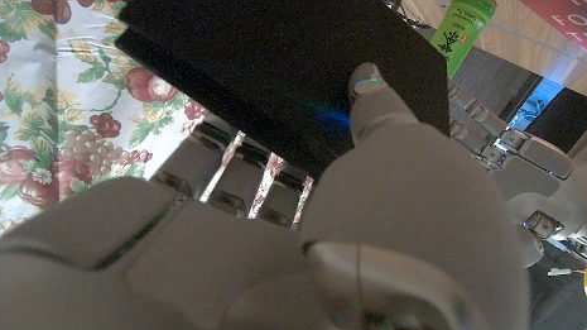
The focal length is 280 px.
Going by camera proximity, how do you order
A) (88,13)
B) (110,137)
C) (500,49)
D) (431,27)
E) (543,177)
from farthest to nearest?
(431,27) > (500,49) > (110,137) > (88,13) > (543,177)

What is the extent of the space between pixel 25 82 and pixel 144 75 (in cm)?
15.4

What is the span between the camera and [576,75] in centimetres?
47.1

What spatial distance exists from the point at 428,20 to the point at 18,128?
2.809 feet

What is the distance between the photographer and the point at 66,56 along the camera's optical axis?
44.2cm

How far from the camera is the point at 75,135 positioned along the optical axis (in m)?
0.511

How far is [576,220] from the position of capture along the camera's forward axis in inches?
9.80

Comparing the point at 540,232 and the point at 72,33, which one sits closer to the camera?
the point at 540,232

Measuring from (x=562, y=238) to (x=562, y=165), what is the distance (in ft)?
0.225

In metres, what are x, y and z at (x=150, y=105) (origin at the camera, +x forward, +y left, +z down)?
(0.536, 0.259, -0.102)

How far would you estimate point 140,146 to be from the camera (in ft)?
1.878

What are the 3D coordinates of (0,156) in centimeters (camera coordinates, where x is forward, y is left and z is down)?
(48.2, 45.9, -1.4)

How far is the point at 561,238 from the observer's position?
0.261 metres

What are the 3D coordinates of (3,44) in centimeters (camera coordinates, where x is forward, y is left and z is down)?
(41.1, 39.3, -15.2)

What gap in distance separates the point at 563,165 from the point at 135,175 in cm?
68.5

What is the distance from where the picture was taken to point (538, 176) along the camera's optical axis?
10.16 inches

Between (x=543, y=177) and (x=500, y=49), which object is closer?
(x=543, y=177)

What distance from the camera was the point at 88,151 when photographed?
530 millimetres

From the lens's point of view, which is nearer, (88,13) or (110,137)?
(88,13)

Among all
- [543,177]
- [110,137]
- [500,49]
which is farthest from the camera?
[500,49]

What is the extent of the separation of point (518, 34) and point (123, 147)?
73.9cm

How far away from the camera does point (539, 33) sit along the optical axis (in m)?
0.407

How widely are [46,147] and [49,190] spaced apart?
84 mm
